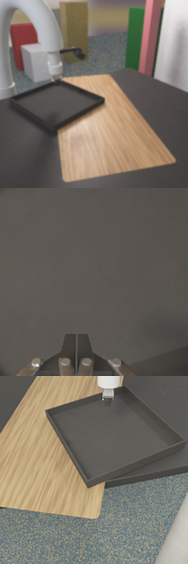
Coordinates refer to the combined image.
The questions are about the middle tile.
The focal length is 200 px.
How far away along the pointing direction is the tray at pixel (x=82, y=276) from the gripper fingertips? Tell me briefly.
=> Roughly 77mm ahead of the tips.
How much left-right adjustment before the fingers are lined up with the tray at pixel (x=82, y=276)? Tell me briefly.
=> Roughly 6mm right for the tray at pixel (x=82, y=276).
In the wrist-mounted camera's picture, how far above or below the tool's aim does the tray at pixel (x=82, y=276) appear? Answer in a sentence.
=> It's 17mm up.
